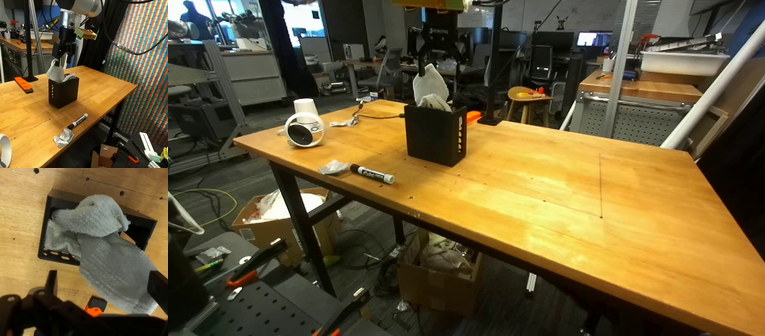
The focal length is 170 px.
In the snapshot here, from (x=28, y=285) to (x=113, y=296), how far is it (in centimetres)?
25.7

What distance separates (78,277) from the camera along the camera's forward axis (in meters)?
0.389

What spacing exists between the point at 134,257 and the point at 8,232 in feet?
0.815

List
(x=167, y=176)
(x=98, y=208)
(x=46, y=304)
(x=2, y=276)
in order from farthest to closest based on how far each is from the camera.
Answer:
1. (x=2, y=276)
2. (x=167, y=176)
3. (x=98, y=208)
4. (x=46, y=304)

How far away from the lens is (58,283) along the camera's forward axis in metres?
0.390

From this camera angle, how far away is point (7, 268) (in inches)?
14.06

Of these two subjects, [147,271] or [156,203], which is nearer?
[147,271]

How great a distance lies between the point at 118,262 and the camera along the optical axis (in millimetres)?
191

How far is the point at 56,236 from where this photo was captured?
0.738 feet

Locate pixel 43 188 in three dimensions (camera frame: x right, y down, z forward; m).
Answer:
(-0.073, -0.114, 0.305)

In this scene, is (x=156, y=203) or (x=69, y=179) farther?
(x=156, y=203)

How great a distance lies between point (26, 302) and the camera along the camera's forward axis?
0.362ft

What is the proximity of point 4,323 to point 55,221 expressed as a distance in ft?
0.458

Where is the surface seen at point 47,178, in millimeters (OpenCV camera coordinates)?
(-65, -129, 299)

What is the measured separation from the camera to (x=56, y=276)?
0.143 meters

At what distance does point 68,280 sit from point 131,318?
0.301 metres

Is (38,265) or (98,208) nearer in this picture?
(98,208)

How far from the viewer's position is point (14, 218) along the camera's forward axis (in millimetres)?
318

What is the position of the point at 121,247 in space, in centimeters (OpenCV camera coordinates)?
(4.2, -0.5, 19.9)

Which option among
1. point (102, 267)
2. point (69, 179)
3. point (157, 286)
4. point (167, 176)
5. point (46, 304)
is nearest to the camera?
point (46, 304)

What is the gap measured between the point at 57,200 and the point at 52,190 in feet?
0.345

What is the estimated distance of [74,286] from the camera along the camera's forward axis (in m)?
0.398

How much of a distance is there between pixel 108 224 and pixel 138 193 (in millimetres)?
184
